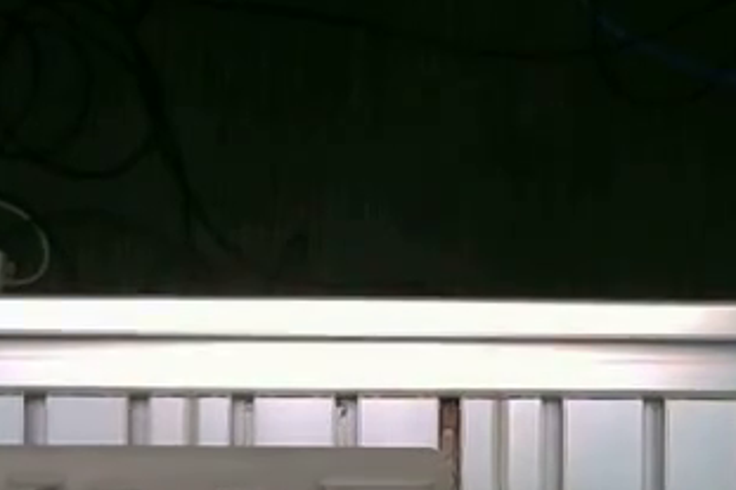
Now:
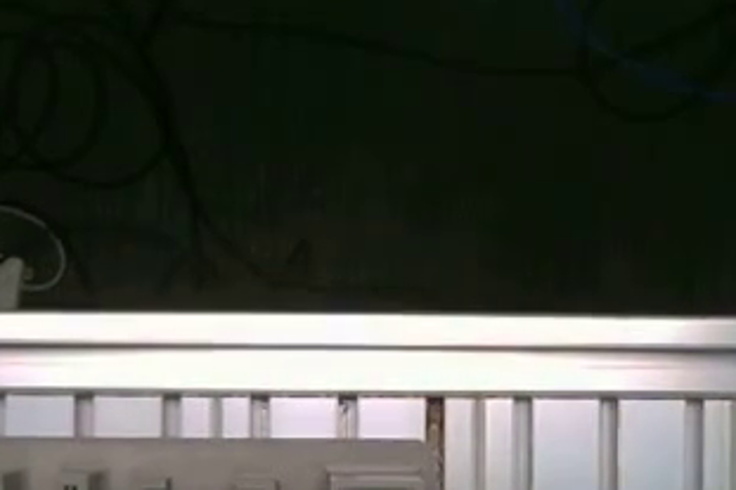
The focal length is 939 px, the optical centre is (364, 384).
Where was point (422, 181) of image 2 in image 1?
[425, 169]
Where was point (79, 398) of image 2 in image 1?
[29, 399]
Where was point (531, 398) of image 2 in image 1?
[561, 399]
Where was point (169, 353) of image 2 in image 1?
[135, 346]
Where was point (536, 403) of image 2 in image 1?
[567, 405]
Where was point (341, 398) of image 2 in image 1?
[339, 399]
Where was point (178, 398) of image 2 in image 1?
[147, 399]
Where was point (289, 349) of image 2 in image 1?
[278, 340]
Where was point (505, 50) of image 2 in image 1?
[512, 32]
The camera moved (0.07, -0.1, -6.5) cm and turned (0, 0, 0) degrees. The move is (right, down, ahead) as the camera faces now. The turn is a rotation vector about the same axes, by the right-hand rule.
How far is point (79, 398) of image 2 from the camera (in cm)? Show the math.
In image 1: (29, 399)
Lens distortion: small
With the camera's turn undone = (29, 399) rotated by (0, 0, 0) degrees = (29, 399)
Parallax in x = 29 - 79 = -50 px
Pixels from centre = 29 - 364 = -335 px
Depth = (focal length × move right - pixels from centre × move ahead) / parallax = (939 × 0.07 - (-335) × (-6.5)) / (-50) = (65.73 - 2177.5) / (-50) = -2111.77 / (-50) = 42.2 cm
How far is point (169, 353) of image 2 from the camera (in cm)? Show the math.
In image 1: (135, 346)
Lens distortion: small
With the camera's turn undone = (135, 346) rotated by (0, 0, 0) degrees = (135, 346)
Parallax in x = 135 - 169 = -34 px
Pixels from centre = 135 - 364 = -229 px
Depth = (focal length × move right - pixels from centre × move ahead) / parallax = (939 × 0.07 - (-229) × (-6.5)) / (-34) = (65.73 - 1488.5) / (-34) = -1422.77 / (-34) = 41.8 cm
